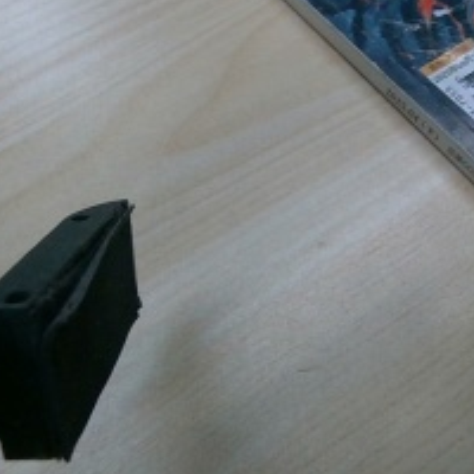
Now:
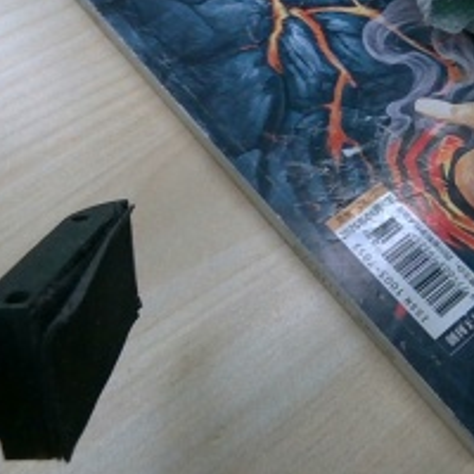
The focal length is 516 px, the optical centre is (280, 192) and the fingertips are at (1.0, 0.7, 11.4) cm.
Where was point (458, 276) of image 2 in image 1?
out of view
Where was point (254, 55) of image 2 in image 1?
out of view
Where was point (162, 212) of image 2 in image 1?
[260, 65]
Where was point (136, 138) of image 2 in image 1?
[231, 5]
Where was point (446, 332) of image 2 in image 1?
out of view
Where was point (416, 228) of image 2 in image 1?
out of view
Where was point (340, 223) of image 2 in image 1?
[432, 70]
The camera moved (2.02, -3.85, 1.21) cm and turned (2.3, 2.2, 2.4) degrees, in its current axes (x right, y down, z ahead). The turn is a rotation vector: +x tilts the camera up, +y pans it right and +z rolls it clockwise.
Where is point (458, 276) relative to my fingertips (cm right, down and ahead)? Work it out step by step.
Match in image 1: out of view, so can't triangulate
Depth ≈ 12.7 cm
Right of the camera = (x - centre x) × depth / focal length = (458 - 280) × 12.7 / 516 = 4.4 cm
Down from the camera = (y - centre y) × depth / focal length = (276 - 192) × 12.7 / 516 = 2.1 cm
Offset = (right, down, depth) - fingertips = (4.4, 2.1, 12.7) - (1.0, 0.7, 11.4) = (3.4, 1.4, 1.3) cm
If I closed now, would that point be between the fingertips? maybe
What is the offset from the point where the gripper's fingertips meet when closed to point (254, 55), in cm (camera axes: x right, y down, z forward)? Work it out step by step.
Match in image 1: out of view, so can't triangulate
Depth ≈ 17.0 cm
Right of the camera = (x - centre x) × depth / focal length = (254 - 280) × 17.0 / 516 = -0.9 cm
Down from the camera = (y - centre y) × depth / focal length = (55 - 192) × 17.0 / 516 = -4.5 cm
Offset = (right, down, depth) - fingertips = (-0.9, -4.5, 17.0) - (1.0, 0.7, 11.4) = (-1.9, -5.2, 5.6) cm
If I closed now, would that point be between the fingertips? no
